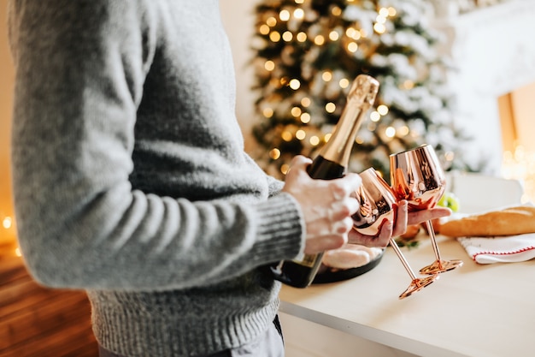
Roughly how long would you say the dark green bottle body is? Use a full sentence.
Judging from the image, the dark green bottle body is about 17.6 centimeters long.
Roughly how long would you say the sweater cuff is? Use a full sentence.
Judging from the image, the sweater cuff is about 8.0 centimeters long.
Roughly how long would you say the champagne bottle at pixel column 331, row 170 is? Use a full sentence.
Judging from the image, the champagne bottle at pixel column 331, row 170 is about 29.9 centimeters long.
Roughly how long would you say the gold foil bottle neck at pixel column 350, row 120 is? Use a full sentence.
Judging from the image, the gold foil bottle neck at pixel column 350, row 120 is about 12.2 centimeters long.
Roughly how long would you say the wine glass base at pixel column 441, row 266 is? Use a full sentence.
Judging from the image, the wine glass base at pixel column 441, row 266 is about 7.2 centimeters long.
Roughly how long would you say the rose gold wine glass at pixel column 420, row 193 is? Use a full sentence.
Judging from the image, the rose gold wine glass at pixel column 420, row 193 is about 20.2 centimeters long.
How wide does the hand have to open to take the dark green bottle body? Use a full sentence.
The true width of the dark green bottle body is 7.2 centimeters.
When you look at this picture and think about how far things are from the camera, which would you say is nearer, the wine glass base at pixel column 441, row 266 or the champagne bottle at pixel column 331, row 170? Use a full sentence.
Of the wine glass base at pixel column 441, row 266 and the champagne bottle at pixel column 331, row 170, the camera is closer to the champagne bottle.
